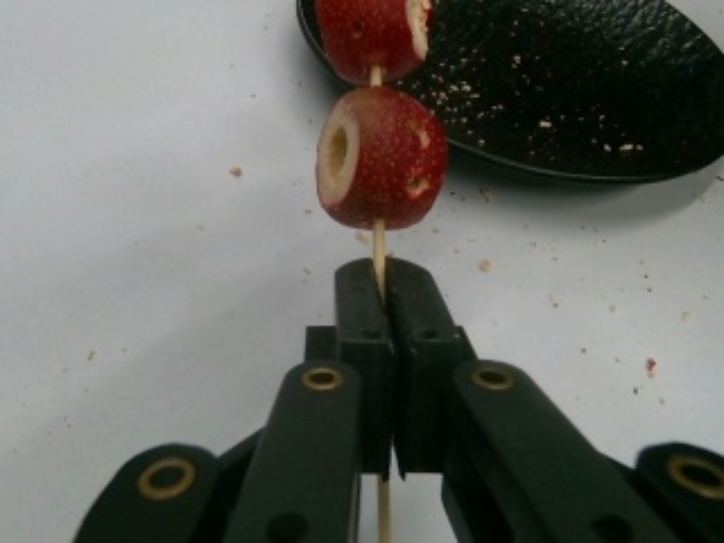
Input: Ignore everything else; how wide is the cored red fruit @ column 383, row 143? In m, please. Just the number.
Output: 0.025
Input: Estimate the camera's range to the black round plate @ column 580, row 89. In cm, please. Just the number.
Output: 23.1
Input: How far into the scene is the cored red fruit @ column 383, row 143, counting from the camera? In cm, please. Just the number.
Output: 8.1
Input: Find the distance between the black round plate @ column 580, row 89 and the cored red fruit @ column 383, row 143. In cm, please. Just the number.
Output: 19.7
